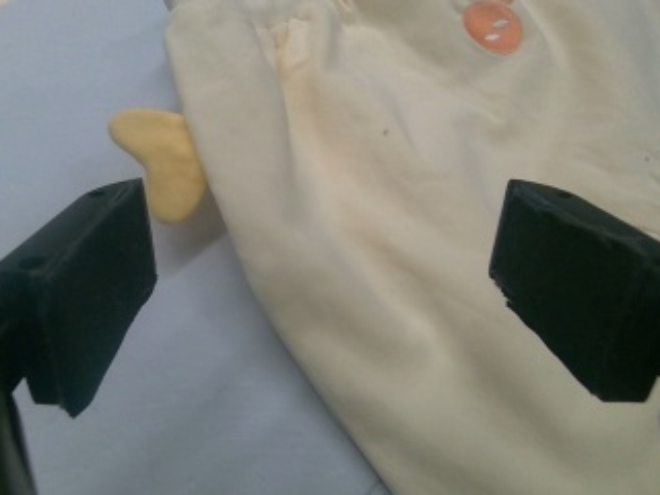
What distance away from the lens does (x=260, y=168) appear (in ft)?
0.510

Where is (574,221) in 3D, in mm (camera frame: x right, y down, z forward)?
(43, -5, 82)

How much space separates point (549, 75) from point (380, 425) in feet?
0.610

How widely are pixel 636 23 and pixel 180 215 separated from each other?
0.279 meters

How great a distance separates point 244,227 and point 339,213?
43 millimetres

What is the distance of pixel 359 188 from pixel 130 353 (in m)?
0.106

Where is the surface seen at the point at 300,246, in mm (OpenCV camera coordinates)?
(-10, 0, 153)

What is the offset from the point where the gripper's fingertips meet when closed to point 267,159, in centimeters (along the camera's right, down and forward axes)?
(-1.8, -2.7, 5.0)

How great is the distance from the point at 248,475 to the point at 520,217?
111 mm

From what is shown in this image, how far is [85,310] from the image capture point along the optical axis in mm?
74

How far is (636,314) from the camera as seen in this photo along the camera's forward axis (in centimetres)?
7.2

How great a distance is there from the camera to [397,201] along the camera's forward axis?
0.585 feet

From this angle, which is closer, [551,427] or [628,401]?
[628,401]

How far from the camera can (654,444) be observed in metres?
0.143

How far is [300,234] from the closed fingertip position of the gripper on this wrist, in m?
0.049

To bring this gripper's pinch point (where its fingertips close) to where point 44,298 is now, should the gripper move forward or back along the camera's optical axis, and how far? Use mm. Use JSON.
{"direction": "back", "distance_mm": 44}

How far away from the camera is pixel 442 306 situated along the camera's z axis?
155 mm

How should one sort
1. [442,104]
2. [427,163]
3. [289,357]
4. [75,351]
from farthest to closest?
[442,104] > [427,163] > [289,357] > [75,351]

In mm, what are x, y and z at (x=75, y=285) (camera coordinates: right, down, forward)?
(-42, 6, 71)

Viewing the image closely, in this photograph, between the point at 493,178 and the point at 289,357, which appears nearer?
the point at 289,357

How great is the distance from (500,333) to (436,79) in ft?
0.428

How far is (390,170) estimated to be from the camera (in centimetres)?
18.2

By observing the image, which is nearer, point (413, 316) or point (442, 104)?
point (413, 316)

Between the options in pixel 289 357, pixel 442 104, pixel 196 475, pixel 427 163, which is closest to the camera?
pixel 196 475

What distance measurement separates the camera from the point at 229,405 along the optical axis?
148 millimetres

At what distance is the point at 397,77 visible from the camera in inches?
8.51

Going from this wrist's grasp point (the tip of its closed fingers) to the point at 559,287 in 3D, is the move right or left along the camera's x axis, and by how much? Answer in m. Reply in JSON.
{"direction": "right", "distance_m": 0.046}
